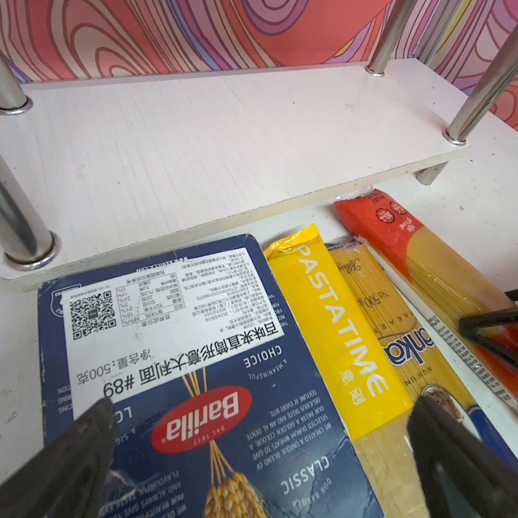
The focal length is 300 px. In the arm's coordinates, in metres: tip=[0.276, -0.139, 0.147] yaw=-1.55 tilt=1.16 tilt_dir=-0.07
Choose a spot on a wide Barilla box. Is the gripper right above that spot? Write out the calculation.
Wide Barilla box: pixel (183, 337)
Spot straight below the gripper: (235, 446)
Error right in the picture ≈ -0.032 m
Error up in the picture ≈ 0.049 m
Picture right, in the arm's axes = (cos(yaw), sin(yaw)) = (cos(-1.55), sin(-1.55)) = (0.021, -1.000)
Picture up, in the arm's axes = (-sin(yaw), cos(yaw)) = (1.000, 0.021)
Move = error right · picture right + error up · picture up = -0.032 · (0.021, -1.000) + 0.049 · (1.000, 0.021) = (0.048, 0.033) m
Goal = tip + move = (0.276, -0.139) + (0.048, 0.033) = (0.324, -0.106) m
Distance to move = √(0.048² + 0.033²) = 0.058 m
Lined up (within 0.02 m)? 0.058 ≥ 0.02, so no
